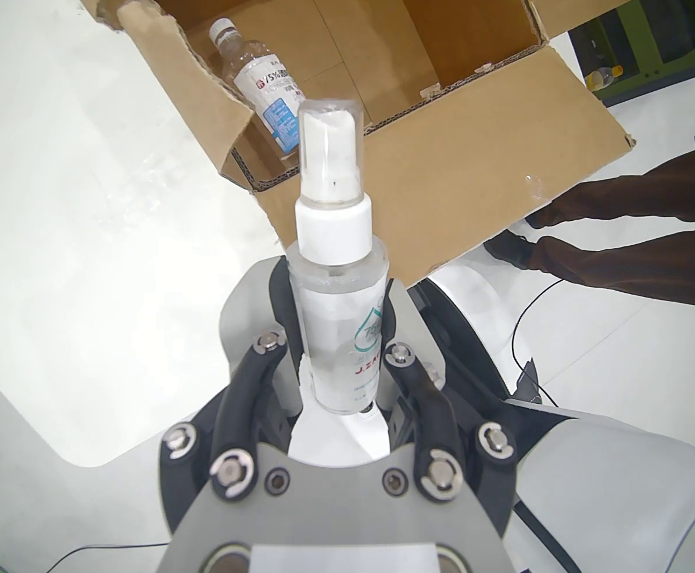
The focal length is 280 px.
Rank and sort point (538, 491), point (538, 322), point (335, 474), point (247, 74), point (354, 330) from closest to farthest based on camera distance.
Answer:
point (335, 474) < point (354, 330) < point (247, 74) < point (538, 491) < point (538, 322)

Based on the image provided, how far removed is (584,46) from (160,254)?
1.495 meters

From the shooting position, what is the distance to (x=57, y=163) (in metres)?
0.298

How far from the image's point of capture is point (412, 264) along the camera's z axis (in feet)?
0.619

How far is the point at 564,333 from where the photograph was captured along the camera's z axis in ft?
4.322

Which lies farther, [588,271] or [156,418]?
[588,271]

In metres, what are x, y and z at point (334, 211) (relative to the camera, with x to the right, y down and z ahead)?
(-0.004, -0.024, 0.089)

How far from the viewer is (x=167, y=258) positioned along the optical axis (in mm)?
345

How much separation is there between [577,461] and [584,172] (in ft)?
1.143

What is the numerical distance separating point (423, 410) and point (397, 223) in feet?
0.469

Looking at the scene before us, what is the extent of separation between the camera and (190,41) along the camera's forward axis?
0.985 feet

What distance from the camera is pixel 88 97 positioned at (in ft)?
0.965

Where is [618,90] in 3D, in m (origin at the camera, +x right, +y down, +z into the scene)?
(0.899, -0.649, 0.838)

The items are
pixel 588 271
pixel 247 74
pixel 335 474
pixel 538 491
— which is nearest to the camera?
pixel 335 474

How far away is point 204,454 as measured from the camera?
68mm

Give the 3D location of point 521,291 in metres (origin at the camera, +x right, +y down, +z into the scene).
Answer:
(0.772, 0.022, 1.228)

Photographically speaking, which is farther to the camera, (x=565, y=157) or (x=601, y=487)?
(x=601, y=487)

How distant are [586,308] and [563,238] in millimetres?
389

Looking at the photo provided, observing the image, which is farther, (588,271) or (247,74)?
(588,271)

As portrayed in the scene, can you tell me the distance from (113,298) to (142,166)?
171 millimetres

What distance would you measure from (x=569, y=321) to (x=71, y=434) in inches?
69.05

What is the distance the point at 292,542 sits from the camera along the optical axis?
4.7cm

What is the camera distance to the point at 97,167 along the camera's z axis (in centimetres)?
31.0
